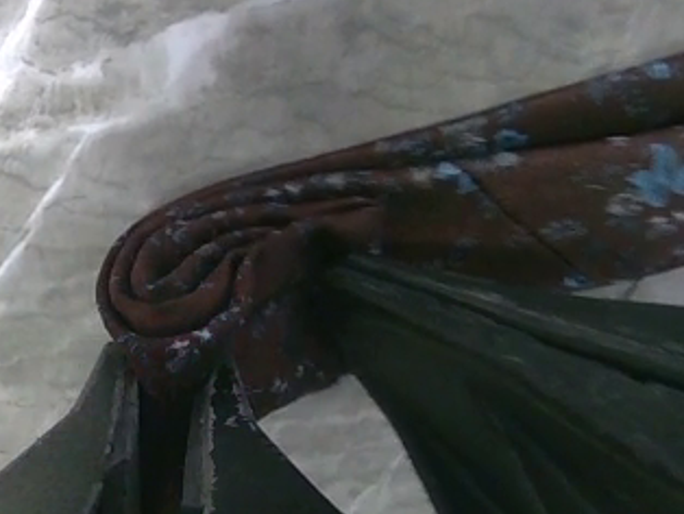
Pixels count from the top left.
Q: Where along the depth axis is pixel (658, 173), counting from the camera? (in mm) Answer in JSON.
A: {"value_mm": 183}
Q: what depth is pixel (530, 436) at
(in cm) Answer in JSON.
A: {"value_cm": 14}
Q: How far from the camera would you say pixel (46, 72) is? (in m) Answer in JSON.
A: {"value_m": 0.15}
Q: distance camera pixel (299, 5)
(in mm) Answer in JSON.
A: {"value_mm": 156}
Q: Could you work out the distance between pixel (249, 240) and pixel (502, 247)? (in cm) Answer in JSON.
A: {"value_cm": 6}
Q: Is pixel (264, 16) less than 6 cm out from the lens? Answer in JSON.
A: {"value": false}
